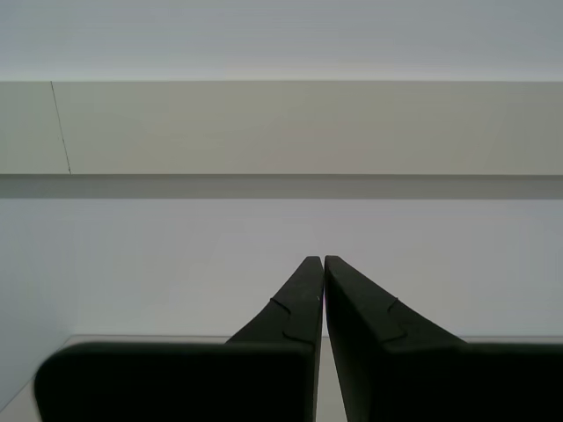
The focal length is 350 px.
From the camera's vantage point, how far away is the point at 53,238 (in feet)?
1.597

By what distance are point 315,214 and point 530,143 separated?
288 millimetres

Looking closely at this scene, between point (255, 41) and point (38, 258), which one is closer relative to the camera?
point (255, 41)

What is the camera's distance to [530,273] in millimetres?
527

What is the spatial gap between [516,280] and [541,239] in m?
0.071

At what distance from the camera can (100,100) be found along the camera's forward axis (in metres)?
0.400

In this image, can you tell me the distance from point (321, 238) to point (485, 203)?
241 millimetres

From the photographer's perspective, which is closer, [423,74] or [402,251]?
[423,74]

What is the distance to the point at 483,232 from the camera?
50.5 cm

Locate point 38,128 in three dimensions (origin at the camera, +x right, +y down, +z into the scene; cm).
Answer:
(-30.0, -10.2, 40.8)

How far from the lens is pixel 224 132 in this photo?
0.416m

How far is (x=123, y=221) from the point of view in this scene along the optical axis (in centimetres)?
48.3

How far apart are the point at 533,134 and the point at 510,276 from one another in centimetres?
22.4

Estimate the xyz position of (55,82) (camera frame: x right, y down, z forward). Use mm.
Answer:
(-268, -152, 392)

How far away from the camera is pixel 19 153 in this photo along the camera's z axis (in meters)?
0.417

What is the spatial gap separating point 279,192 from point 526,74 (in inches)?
13.48

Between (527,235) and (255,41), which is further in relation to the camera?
(527,235)

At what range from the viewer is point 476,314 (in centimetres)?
54.6

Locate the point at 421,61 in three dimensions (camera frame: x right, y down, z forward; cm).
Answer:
(16.2, -18.5, 41.6)

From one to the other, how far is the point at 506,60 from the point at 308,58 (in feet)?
0.793

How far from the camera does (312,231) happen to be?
496 millimetres
